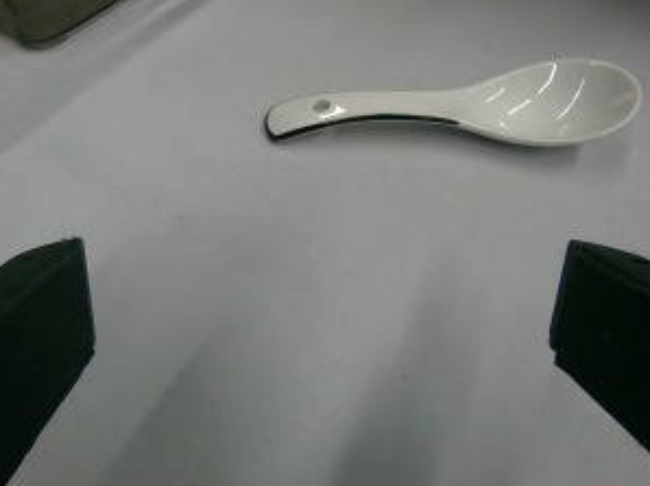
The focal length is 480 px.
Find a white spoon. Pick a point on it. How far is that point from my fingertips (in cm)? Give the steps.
Where the fingertips would meet: pixel (319, 255), depth: about 11.4 cm
White spoon: pixel (557, 103), depth: about 17.9 cm
Forward = object depth - fingertip depth = 17.9 - 11.4 = 6.5 cm
Right of the fingertips: about 9.6 cm
Down from the fingertips: about -5.4 cm
Distance = sqrt(forward^2 + right^2 + down^2) = sqrt(6.5^2 + 9.6^2 + (-5.4)^2) = 12.8 cm
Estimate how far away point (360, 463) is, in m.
0.11
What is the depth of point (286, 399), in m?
0.12
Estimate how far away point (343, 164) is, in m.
0.17
